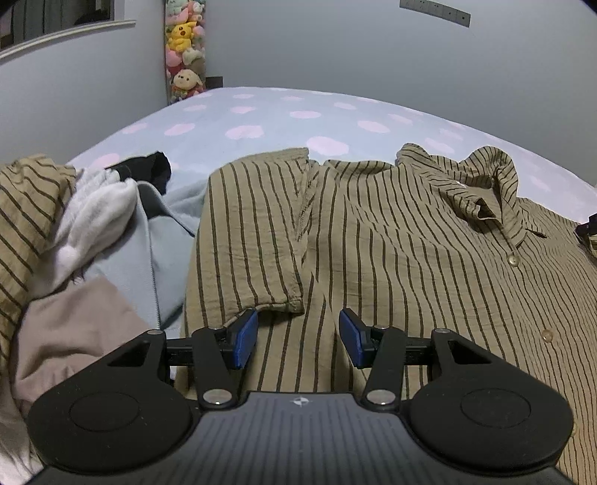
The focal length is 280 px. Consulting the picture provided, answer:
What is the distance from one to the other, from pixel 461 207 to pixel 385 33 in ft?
4.519

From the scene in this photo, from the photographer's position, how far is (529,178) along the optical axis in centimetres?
51.8

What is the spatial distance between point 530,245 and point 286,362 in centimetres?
33.2

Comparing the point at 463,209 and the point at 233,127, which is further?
the point at 233,127

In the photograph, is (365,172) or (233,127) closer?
(365,172)

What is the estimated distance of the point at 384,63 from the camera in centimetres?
121.0

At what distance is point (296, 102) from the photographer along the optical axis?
2.262 feet

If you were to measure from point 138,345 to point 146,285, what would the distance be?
84 mm

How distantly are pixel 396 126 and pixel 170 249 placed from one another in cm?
62.0

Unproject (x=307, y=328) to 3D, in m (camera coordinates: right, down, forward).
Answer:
(0.004, 0.055, 0.171)

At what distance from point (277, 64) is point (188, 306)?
5.595ft

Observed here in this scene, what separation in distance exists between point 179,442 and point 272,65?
5.922ft

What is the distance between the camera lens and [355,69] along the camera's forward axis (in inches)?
50.80

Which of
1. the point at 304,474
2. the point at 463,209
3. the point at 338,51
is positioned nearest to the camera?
the point at 304,474

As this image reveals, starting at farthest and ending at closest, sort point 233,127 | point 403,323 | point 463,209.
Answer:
point 233,127 → point 463,209 → point 403,323

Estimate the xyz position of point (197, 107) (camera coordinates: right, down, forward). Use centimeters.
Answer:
(-28.1, -37.2, 64.3)

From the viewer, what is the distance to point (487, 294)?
0.624 ft

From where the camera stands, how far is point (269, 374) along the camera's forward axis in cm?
14.6

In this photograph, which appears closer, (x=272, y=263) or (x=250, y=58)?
(x=272, y=263)

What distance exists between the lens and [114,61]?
0.986m

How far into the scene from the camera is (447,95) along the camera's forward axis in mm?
1178

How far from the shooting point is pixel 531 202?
34.1cm

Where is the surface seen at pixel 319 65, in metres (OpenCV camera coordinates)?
(0.109, -1.036, 1.341)
